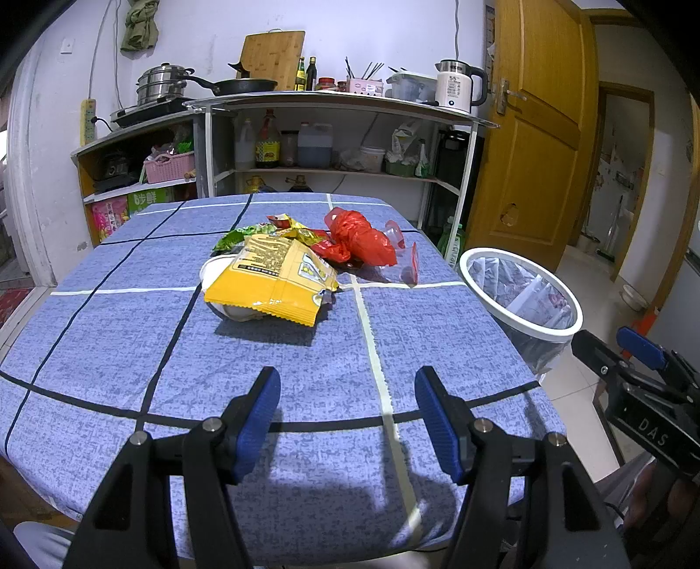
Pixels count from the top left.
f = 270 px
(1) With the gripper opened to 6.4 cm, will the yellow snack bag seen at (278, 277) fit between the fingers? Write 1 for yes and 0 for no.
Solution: 0
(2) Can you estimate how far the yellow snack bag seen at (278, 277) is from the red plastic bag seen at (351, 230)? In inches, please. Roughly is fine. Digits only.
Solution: 5
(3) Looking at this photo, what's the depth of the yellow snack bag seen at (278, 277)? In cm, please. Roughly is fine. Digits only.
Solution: 19
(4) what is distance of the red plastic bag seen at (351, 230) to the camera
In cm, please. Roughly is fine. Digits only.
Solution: 29
